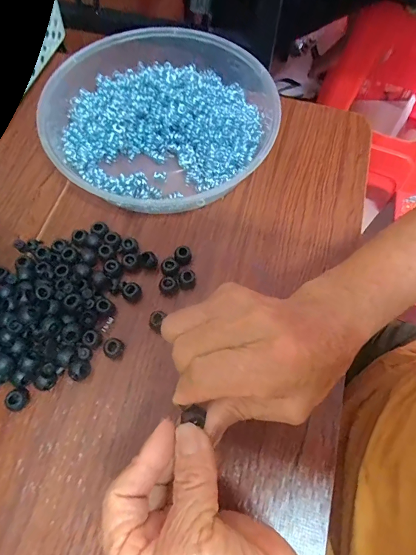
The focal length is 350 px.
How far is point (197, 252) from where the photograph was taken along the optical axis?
314mm

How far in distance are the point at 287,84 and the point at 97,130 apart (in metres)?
1.073

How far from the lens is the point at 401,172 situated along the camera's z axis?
2.816ft

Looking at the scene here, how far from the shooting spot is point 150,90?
13.15 inches

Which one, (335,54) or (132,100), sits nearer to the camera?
(132,100)

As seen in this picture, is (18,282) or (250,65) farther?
(250,65)

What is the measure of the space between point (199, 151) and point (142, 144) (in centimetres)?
5.9

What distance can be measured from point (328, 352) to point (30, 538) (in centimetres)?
23.1

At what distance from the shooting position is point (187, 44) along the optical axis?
0.384 m

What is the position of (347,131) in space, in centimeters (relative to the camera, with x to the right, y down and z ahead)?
(14.9, -15.6, 37.1)

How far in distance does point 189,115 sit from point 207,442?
28.9 cm

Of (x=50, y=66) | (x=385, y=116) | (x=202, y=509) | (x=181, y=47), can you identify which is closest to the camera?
(x=202, y=509)

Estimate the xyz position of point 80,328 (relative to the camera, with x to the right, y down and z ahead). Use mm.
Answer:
(-99, 40, 269)

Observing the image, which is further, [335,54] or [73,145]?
[335,54]

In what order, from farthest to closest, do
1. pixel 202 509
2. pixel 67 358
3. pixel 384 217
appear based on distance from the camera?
1. pixel 384 217
2. pixel 67 358
3. pixel 202 509

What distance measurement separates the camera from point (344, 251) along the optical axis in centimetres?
31.6

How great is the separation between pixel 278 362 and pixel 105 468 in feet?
0.574

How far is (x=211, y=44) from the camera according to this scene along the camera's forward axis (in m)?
0.370

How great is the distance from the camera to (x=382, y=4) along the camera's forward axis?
1.907ft

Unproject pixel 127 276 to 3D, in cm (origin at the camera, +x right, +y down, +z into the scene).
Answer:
(-7.0, -0.1, 30.1)

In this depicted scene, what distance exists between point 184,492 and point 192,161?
27.7cm

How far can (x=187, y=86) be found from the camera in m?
0.332

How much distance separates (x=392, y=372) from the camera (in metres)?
0.332
